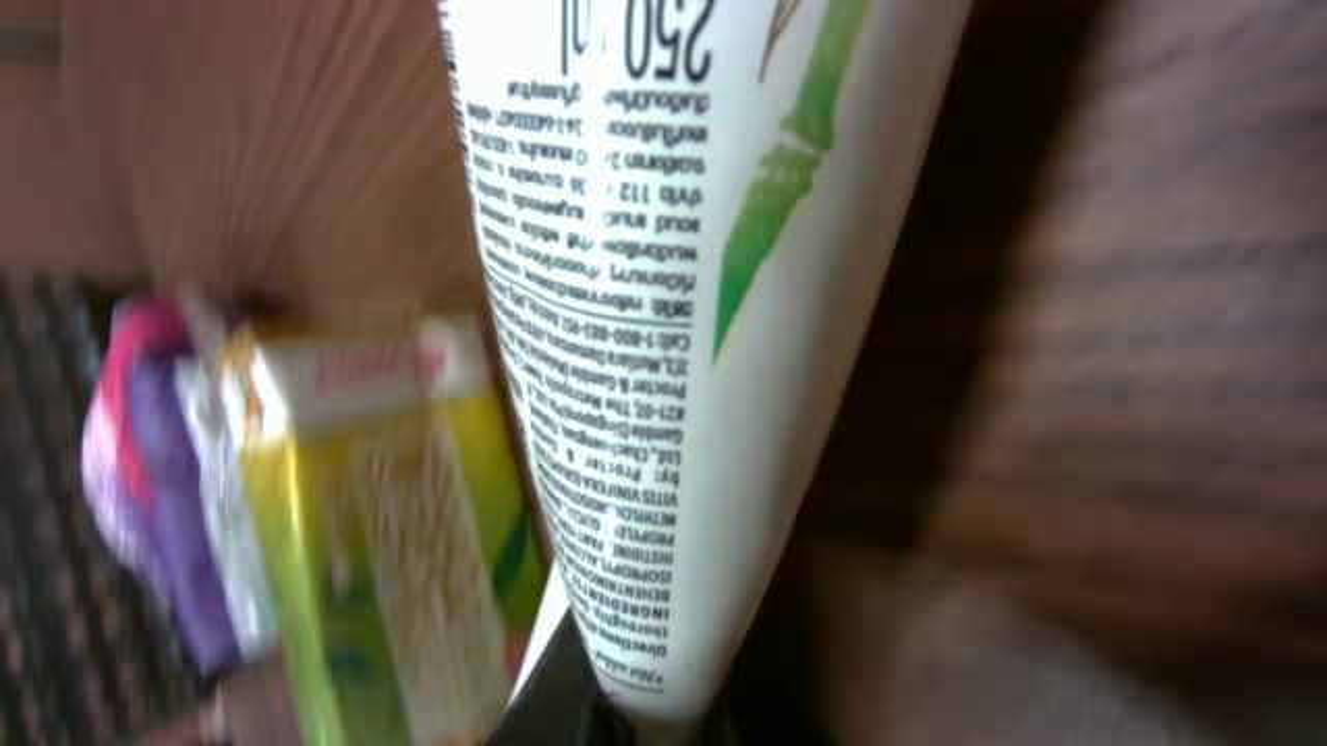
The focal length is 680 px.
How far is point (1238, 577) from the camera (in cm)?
7.3
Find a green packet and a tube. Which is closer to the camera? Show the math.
Green packet: at (399, 541), depth ≈ 14.4 cm
Tube: at (697, 131), depth ≈ 4.6 cm
Depths: 4.6 < 14.4
Answer: tube
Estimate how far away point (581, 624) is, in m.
0.07
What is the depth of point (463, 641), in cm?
15.1
